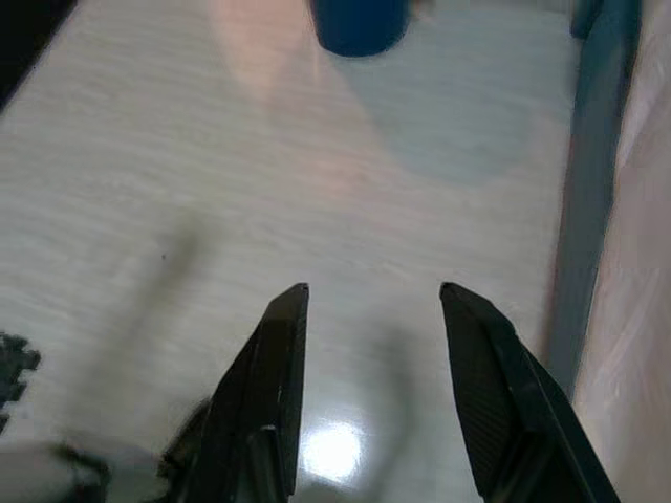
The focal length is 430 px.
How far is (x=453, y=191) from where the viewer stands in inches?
32.94

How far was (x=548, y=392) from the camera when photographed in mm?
73

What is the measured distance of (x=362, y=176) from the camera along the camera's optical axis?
849mm

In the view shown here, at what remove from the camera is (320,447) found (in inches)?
25.07

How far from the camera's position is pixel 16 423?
27.46 inches

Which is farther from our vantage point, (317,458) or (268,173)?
(268,173)

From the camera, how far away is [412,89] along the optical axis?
0.920 m

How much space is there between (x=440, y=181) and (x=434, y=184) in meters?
0.015

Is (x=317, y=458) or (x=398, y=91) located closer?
(x=317, y=458)

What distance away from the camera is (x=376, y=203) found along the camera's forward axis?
2.715 ft

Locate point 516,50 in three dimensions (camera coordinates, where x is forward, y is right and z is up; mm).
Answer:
(942, 397, 431)

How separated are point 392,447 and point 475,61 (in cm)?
80.2

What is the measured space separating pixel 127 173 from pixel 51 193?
0.538ft

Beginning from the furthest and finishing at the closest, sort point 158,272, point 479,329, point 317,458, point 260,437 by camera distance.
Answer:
point 158,272, point 317,458, point 479,329, point 260,437

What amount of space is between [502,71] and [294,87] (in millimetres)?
455

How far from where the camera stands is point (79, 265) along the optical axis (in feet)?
2.700

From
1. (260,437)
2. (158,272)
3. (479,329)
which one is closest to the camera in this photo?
(260,437)

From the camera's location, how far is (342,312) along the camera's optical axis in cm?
72.5

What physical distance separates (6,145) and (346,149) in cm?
74.9

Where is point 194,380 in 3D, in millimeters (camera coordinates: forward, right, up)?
(706, -237, -226)

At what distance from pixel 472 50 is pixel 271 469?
1047 millimetres

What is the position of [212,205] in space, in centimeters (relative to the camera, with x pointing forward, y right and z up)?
(84.2, -24.6, 7.8)

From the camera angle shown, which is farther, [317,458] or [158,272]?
[158,272]
